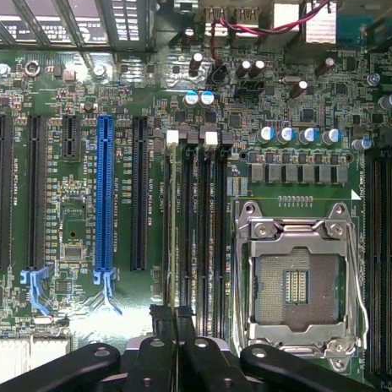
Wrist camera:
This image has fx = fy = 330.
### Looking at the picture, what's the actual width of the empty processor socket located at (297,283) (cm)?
4.8 centimeters

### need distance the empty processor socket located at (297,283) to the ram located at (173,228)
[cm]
8.3 centimeters

